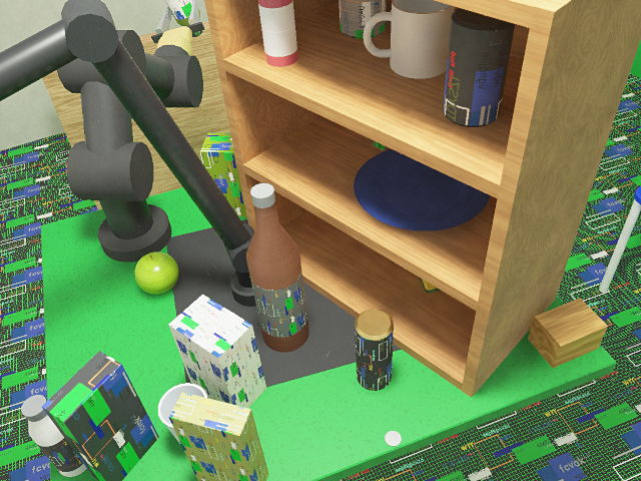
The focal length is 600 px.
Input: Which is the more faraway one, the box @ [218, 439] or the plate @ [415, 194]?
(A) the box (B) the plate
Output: B
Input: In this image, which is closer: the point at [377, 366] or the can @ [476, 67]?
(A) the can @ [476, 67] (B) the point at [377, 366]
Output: A
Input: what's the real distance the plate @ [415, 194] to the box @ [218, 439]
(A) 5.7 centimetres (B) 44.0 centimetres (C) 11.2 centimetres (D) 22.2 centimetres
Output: B
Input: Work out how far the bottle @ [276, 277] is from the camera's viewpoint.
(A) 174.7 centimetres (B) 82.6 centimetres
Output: B
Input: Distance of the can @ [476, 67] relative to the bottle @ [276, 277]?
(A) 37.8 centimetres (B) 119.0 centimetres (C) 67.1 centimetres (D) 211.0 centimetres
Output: A
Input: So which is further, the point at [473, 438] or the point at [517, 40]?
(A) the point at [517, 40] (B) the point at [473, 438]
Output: B
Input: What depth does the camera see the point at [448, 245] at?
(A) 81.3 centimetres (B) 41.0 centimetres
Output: A
